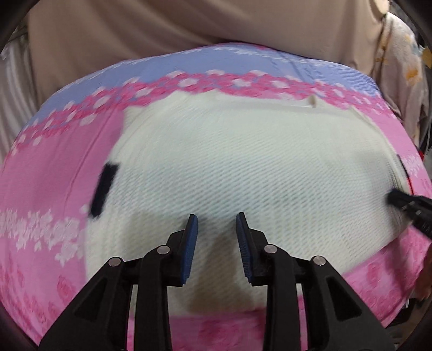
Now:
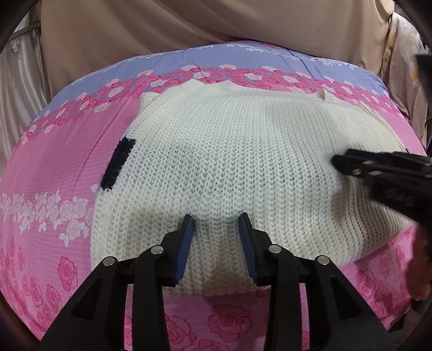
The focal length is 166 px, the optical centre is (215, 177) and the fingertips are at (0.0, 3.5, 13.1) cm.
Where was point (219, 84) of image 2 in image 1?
[206, 93]
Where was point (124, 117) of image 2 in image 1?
[110, 132]
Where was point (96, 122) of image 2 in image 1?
[83, 136]
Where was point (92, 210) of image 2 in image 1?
[84, 231]
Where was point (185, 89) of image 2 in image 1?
[171, 101]
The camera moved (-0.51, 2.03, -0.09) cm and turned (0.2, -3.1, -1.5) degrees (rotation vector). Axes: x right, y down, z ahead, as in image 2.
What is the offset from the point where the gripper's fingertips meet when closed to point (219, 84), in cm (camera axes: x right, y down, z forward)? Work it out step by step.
Same point in image 1: (206, 93)
Lens distortion: too large to triangulate
Depth by eye ≈ 23.5 cm
Right of the camera ≈ 0.7 cm
Down from the camera ≈ -14.8 cm
Offset = (right, down, depth) − fingertips = (0.7, -14.8, 23.5) − (0.0, 3.5, 13.1) = (0.7, -18.3, 10.4) cm
If I closed now, would that point be between the fingertips? no
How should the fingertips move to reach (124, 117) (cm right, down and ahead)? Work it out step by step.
Same point in image 1: (110, 132)
Lens distortion: too large to triangulate
Depth by eye ≈ 22.0 cm
Right of the camera ≈ -14.1 cm
Down from the camera ≈ -9.3 cm
Offset = (right, down, depth) − fingertips = (-14.1, -9.3, 22.0) − (0.0, 3.5, 13.1) = (-14.1, -12.8, 8.9) cm
If I closed now, would that point be between the fingertips? no
